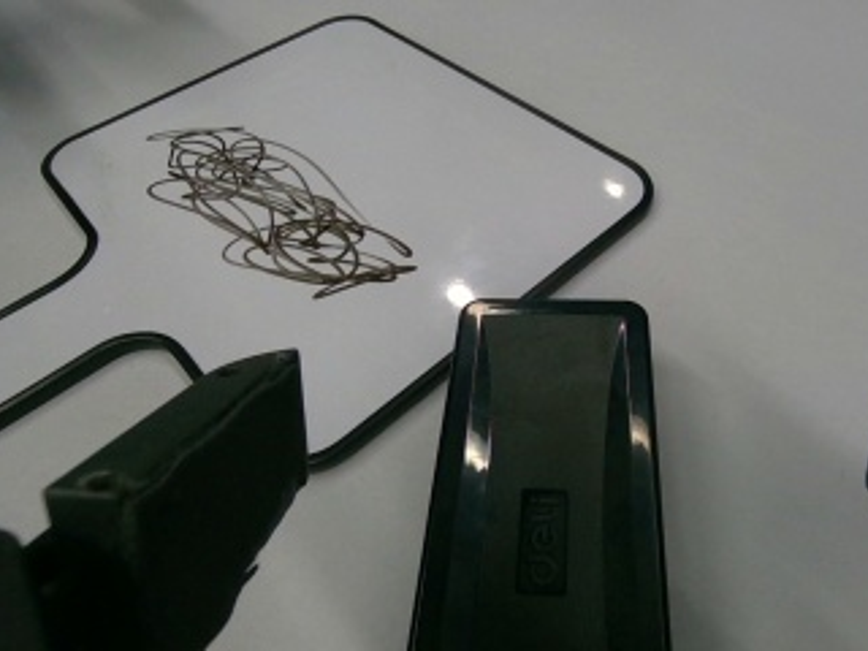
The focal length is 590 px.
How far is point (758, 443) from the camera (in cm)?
15.3
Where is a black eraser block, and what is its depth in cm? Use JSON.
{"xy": [543, 565], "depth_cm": 11.4}
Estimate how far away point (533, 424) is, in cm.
13.2
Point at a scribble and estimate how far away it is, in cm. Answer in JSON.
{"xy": [237, 183], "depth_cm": 22.4}
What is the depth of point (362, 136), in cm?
23.7
